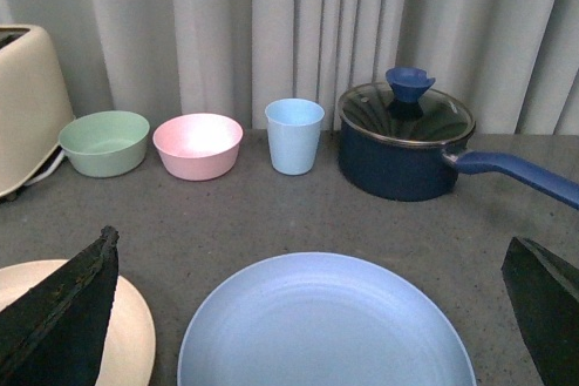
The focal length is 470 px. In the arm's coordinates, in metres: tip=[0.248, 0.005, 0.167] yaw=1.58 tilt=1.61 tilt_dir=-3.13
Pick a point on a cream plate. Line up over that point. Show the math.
Cream plate: pixel (134, 344)
Spot straight below the gripper: below the picture
Gap right in the picture ≈ -0.124 m
Gap up in the picture ≈ 0.177 m
Picture right, in the arm's axes = (cos(yaw), sin(yaw)) = (cos(1.58), sin(1.58)) = (-0.009, 1.000)
Picture up, in the arm's axes = (-sin(yaw), cos(yaw)) = (-1.000, -0.009)
Move = gap right × picture right + gap up × picture up = -0.124 × (-0.009, 1.000) + 0.177 × (-1.000, -0.009) = (-0.176, -0.126) m
New position = tip + move = (0.248, 0.005) + (-0.176, -0.126) = (0.072, -0.121) m
Length of the move = √((-0.176)² + (-0.126)²) = 0.216 m
Lined up to begin with (within 0.02 m)? 0.216 ≥ 0.02, so no
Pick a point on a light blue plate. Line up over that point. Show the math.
Light blue plate: pixel (327, 352)
Spot straight below the gripper: below the picture
Gap right in the picture ≈ 0.033 m
Gap up in the picture ≈ 0.183 m
Picture right, in the arm's axes = (cos(yaw), sin(yaw)) = (cos(1.58), sin(1.58)) = (-0.009, 1.000)
Picture up, in the arm's axes = (-sin(yaw), cos(yaw)) = (-1.000, -0.009)
Move = gap right × picture right + gap up × picture up = 0.033 × (-0.009, 1.000) + 0.183 × (-1.000, -0.009) = (-0.183, 0.031) m
New position = tip + move = (0.248, 0.005) + (-0.183, 0.031) = (0.065, 0.036) m
Length of the move = √((-0.183)² + 0.031²) = 0.186 m
Lined up to begin with (within 0.02 m)? 0.186 ≥ 0.02, so no
